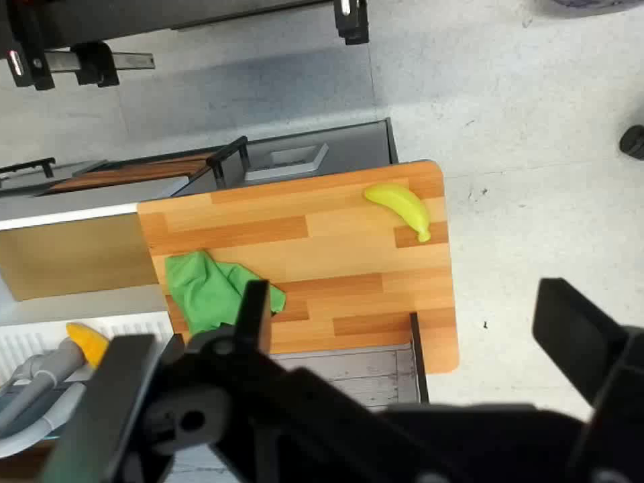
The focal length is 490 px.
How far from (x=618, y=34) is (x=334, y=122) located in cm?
58.5

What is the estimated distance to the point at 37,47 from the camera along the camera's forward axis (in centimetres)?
40.4

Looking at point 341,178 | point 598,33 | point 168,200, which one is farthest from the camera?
point 598,33

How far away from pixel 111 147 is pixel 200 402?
1233 mm

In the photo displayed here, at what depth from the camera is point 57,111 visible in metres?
1.187

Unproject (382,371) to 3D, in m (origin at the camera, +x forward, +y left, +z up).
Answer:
(0.630, -0.078, -0.166)

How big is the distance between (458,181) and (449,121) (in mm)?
135

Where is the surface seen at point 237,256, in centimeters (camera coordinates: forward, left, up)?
(64.7, 11.2, -2.0)

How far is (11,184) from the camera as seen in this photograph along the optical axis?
109.5cm

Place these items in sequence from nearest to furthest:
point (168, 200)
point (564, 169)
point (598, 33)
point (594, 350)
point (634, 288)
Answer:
point (594, 350) < point (168, 200) < point (598, 33) < point (564, 169) < point (634, 288)

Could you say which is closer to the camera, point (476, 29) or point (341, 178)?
point (341, 178)

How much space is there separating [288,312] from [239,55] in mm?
668

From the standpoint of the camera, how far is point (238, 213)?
0.622m

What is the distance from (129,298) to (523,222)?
848 millimetres

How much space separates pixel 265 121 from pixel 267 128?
0.016m

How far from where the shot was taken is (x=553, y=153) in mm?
1058

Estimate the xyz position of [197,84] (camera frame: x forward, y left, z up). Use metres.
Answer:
(1.120, 0.283, 0.358)

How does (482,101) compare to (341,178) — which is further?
(482,101)

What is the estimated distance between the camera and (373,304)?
2.095 feet

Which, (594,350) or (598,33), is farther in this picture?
(598,33)

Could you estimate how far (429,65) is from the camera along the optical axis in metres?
1.031

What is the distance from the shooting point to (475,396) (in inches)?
51.25

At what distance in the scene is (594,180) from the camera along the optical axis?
3.506 feet
